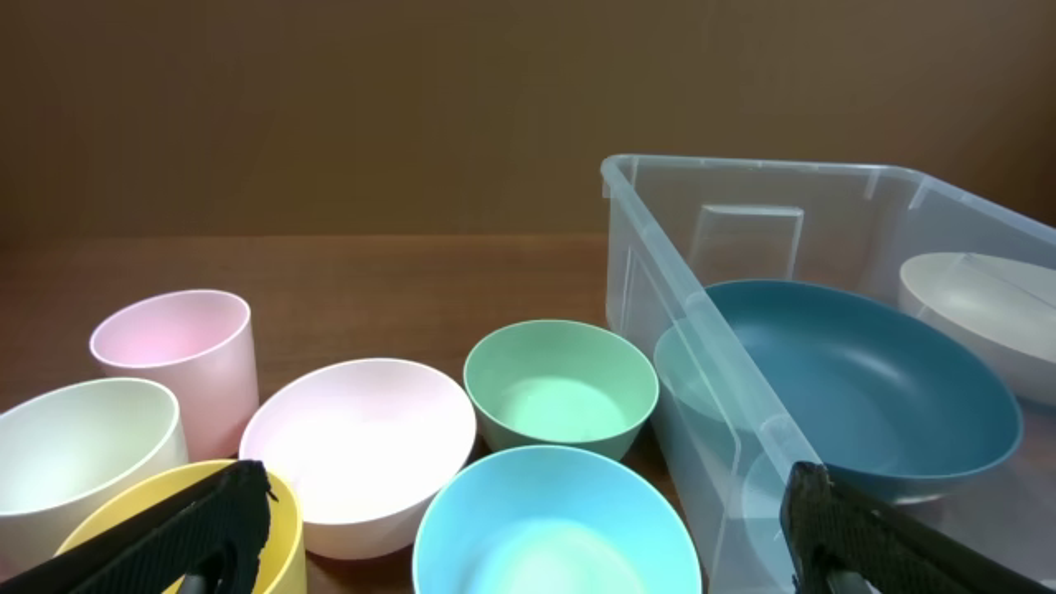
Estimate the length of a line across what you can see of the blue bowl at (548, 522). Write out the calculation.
Real size ~ 11.3 cm
Edge pixels: (424, 519), (678, 519)
Size in pixels = 678 - 424 = 254 px
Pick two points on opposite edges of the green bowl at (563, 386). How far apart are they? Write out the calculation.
Real size ~ 11.7 cm
Edge pixels: (463, 380), (657, 395)
Size in pixels = sqrt((657 - 463)**2 + (395 - 380)**2) = 195 px
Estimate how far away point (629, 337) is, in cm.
41.0
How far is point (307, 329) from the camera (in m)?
0.436
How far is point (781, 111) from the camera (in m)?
0.593
